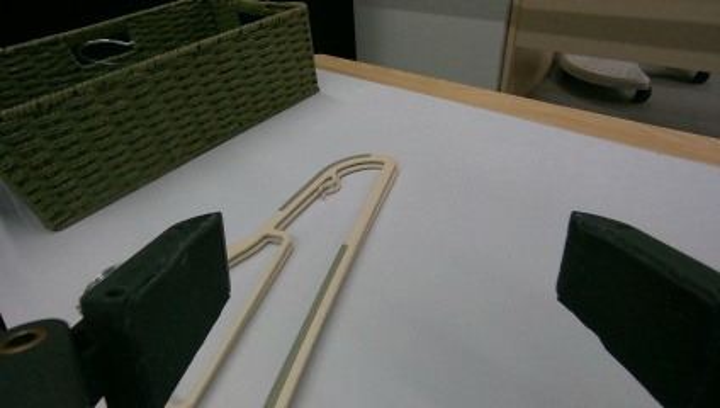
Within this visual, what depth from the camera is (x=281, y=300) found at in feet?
0.91

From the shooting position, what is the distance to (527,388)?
21.4cm

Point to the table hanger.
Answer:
(340, 221)

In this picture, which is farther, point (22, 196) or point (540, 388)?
point (22, 196)

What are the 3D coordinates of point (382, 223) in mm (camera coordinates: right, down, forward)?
(21, 18, 329)

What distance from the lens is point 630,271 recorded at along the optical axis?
7.5 cm

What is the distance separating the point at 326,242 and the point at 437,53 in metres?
1.45

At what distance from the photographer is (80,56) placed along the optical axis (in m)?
0.53

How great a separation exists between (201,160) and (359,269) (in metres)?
0.26

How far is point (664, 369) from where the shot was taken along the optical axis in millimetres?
71

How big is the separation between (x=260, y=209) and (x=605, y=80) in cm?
176.6

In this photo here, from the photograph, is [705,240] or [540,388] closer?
[540,388]

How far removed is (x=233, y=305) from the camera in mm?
280

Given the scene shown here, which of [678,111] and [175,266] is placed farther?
[678,111]

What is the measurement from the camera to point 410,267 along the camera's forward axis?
0.29 meters

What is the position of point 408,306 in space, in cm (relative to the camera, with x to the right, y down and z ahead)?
(3.5, 7.3, 26.3)

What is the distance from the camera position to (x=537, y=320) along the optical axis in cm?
24.5

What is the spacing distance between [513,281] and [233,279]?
217 mm
